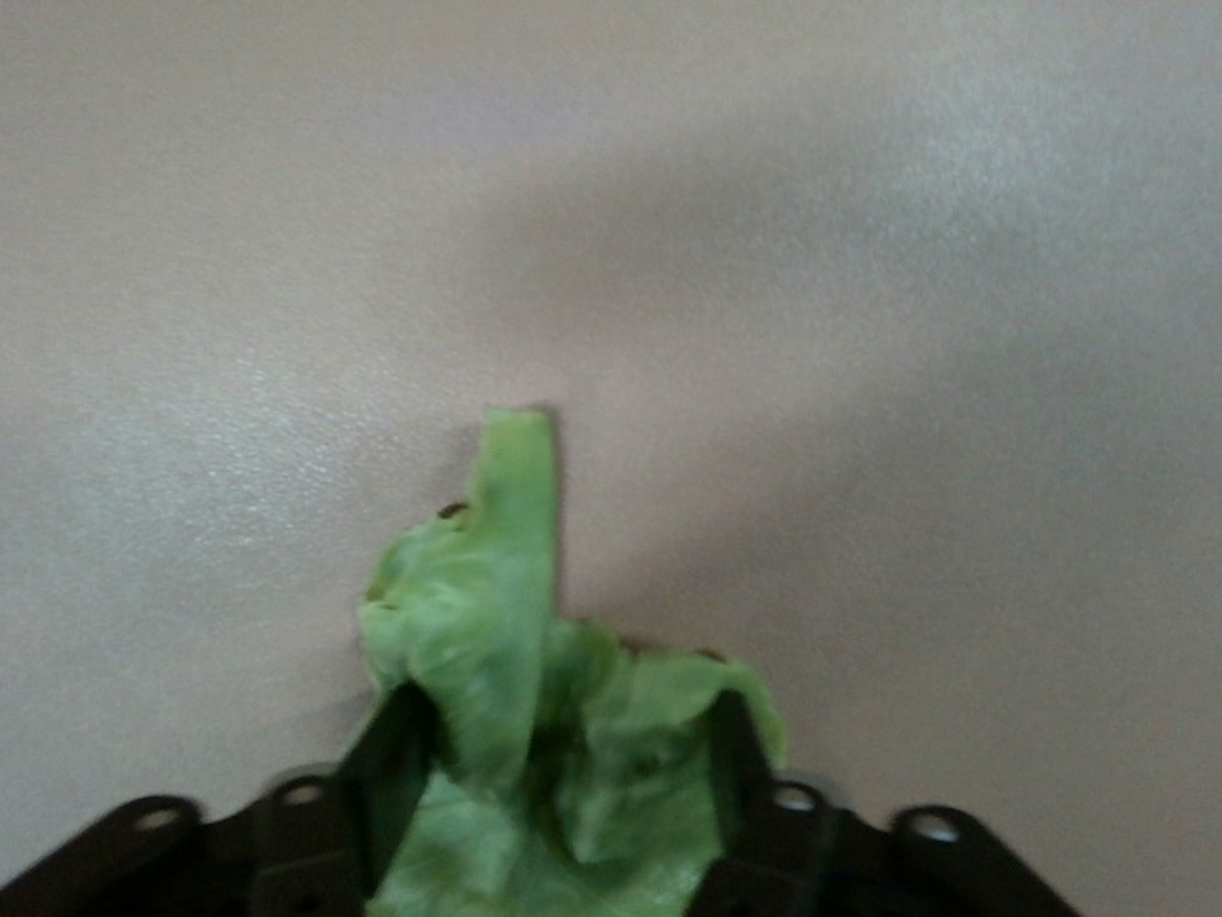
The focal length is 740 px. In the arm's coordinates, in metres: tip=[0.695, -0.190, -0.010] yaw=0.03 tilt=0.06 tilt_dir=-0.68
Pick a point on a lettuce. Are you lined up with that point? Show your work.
Lettuce: at (566, 803)
Going straight down, the gripper lands at: (570, 746)
Offset right in the image ≈ 0.000 m
Offset up in the image ≈ 0.001 m
Image right, in the arm's axes = (cos(yaw), sin(yaw)) = (cos(0.03), sin(0.03)) = (1.000, 0.030)
Image up, in the arm's axes = (-sin(yaw), cos(yaw)) = (-0.030, 1.000)
Move = offset right × image right + offset up × image up = 0.000 × (1.000, 0.030) + 0.001 × (-0.030, 1.000) = (0.000, 0.001) m
Goal = tip + move = (0.695, -0.190) + (0.000, 0.001) = (0.695, -0.189) m
Distance to move = √(0.000² + 0.001²) = 0.001 m
Lined up (within 0.02 m)? 0.001 < 0.02, so yes
